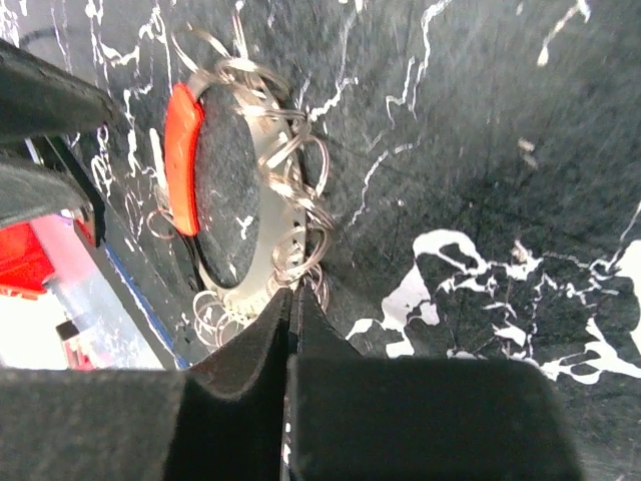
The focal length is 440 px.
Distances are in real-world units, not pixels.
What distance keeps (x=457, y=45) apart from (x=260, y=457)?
0.303 feet

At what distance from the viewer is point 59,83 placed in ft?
0.512

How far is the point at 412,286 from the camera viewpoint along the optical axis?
0.134m

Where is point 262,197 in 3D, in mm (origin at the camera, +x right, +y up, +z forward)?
(-23, 17, 171)

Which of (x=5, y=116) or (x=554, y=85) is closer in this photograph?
(x=554, y=85)

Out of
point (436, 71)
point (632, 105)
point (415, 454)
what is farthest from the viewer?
point (436, 71)

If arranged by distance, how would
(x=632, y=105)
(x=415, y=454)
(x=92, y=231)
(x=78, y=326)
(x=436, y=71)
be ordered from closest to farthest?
1. (x=415, y=454)
2. (x=632, y=105)
3. (x=436, y=71)
4. (x=92, y=231)
5. (x=78, y=326)

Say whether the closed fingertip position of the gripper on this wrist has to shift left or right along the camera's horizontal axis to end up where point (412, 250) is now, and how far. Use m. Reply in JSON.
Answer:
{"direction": "right", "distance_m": 0.037}

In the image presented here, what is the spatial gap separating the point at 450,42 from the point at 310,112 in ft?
0.165

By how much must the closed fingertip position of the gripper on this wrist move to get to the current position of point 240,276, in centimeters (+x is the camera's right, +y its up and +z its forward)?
(-3.0, 0.2, 6.4)

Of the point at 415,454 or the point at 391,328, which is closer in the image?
the point at 415,454

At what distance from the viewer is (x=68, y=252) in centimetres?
50.1

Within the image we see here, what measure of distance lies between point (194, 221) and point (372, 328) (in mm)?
110

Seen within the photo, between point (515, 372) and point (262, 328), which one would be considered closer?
point (515, 372)

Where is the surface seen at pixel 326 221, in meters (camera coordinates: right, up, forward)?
(0.002, 0.006, 0.150)

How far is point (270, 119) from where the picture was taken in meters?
0.145

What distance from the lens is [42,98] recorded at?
159 millimetres

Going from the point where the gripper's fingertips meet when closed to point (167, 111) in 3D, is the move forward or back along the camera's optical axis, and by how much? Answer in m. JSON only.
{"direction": "forward", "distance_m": 0.039}

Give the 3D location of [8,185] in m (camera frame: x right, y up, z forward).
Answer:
(-0.101, 0.018, 0.138)

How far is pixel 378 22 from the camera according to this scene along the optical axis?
107 mm

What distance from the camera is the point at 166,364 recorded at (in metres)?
0.376

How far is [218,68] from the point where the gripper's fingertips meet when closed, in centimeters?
8.7

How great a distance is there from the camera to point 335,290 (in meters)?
0.164

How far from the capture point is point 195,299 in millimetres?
267

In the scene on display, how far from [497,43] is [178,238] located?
0.647ft

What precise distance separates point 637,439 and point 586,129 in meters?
0.075

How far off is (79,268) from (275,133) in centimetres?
44.3
